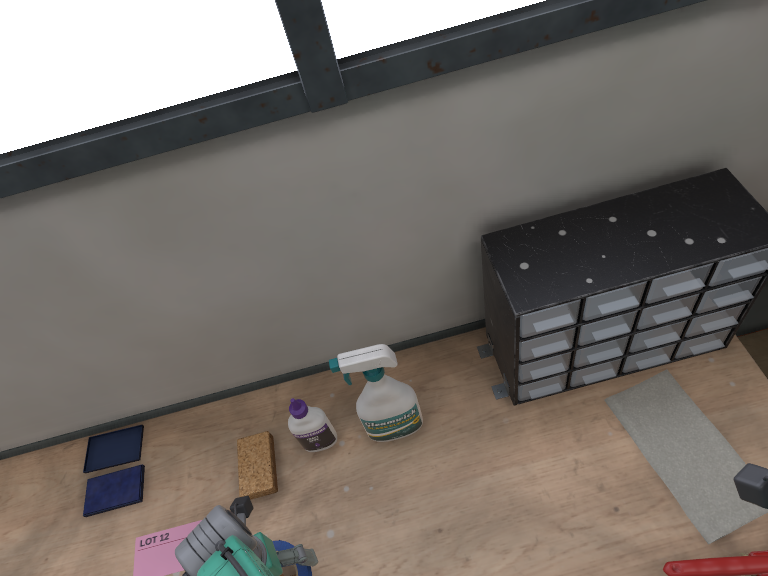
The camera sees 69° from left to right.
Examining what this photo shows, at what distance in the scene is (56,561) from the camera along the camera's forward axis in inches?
39.43

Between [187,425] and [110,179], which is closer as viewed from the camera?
[110,179]

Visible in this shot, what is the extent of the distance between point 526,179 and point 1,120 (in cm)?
67.3

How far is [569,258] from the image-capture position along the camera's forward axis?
830 millimetres

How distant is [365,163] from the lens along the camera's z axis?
765 mm

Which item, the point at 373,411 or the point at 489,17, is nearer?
the point at 489,17

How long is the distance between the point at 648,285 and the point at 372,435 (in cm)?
51.8

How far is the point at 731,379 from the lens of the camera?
98.4cm

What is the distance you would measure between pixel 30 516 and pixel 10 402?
0.23 m

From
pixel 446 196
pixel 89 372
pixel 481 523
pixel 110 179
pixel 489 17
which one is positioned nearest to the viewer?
pixel 489 17

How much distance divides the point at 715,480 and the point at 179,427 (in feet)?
3.15

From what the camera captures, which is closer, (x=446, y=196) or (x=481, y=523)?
(x=446, y=196)

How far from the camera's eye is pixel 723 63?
29.85 inches

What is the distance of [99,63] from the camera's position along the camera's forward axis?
58.1 centimetres

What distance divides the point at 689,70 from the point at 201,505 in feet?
3.41

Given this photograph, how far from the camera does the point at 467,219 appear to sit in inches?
35.08

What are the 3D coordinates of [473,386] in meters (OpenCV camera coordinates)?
(0.169, 0.186, 1.062)

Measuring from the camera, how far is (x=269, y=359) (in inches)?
42.48

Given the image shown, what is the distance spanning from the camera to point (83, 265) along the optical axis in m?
0.80

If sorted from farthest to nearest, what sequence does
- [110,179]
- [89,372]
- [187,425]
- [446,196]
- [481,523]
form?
[187,425] > [89,372] > [481,523] > [446,196] > [110,179]

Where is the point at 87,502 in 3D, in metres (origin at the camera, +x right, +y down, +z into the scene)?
(-0.551, 0.399, 1.046)

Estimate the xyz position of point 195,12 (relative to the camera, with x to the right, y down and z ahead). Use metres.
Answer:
(-0.188, -0.275, 0.562)

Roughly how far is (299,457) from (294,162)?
0.56 metres
